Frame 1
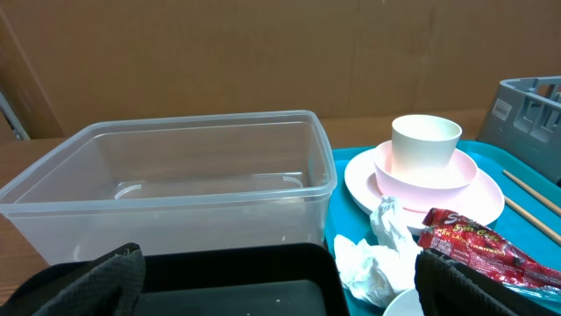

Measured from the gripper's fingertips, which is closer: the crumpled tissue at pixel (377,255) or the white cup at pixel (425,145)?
the crumpled tissue
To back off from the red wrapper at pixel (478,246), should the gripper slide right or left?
left
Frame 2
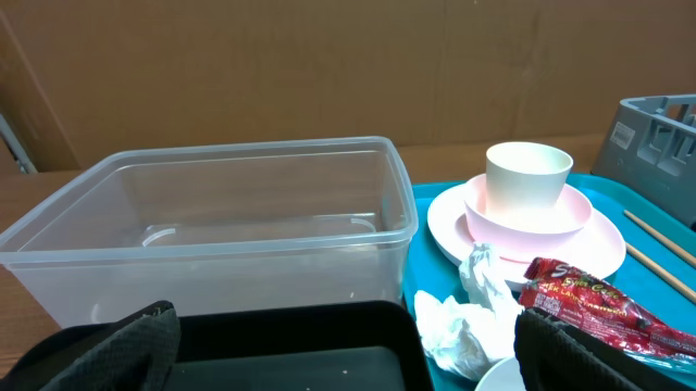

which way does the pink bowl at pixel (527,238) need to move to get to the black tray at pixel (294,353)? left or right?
left
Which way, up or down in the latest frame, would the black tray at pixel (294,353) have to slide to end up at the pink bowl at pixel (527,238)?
up
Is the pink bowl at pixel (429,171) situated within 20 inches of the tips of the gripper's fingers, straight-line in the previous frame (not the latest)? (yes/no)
yes
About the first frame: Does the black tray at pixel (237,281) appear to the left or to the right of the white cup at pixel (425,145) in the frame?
left
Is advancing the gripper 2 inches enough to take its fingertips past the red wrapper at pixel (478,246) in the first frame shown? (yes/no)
no
